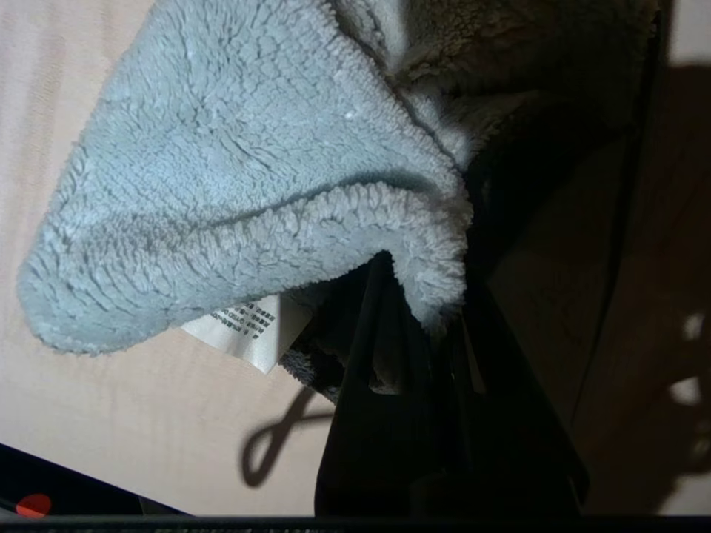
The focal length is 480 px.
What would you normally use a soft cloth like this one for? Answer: Wiping, drying or cleaning
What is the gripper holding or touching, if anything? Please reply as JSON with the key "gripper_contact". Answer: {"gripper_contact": "fluffy cloth"}
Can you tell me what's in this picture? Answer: A black gripper reaches toward a pale, fluffy cloth with a white printed tag, lying on a light wood-coloured surface with dark shadows to the right.
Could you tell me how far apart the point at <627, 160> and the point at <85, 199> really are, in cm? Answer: 15.0cm
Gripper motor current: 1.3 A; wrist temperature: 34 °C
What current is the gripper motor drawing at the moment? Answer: The gripper motor is drawing 1.3 A.
